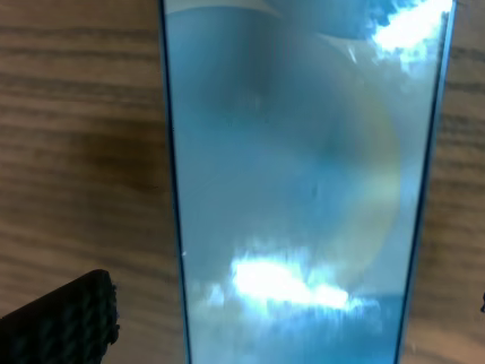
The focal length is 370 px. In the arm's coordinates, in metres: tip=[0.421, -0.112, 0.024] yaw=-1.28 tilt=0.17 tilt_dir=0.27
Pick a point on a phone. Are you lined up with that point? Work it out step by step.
Phone: at (305, 40)
Going straight down, the gripper lands at: (289, 243)
Error right in the image ≈ 0.004 m
Error up in the image ≈ 0.062 m
Image right, in the arm's axes = (cos(yaw), sin(yaw)) = (cos(-1.28), sin(-1.28)) = (0.287, -0.958)
Image up, in the arm's axes = (-sin(yaw), cos(yaw)) = (0.958, 0.287)
Move = error right × image right + error up × image up = 0.004 × (0.287, -0.958) + 0.062 × (0.958, 0.287) = (0.061, 0.014) m
Goal = tip + move = (0.421, -0.112) + (0.061, 0.014) = (0.482, -0.098) m
Distance to move = √(0.061² + 0.014²) = 0.063 m
Lined up (within 0.02 m)? 0.063 ≥ 0.02, so no
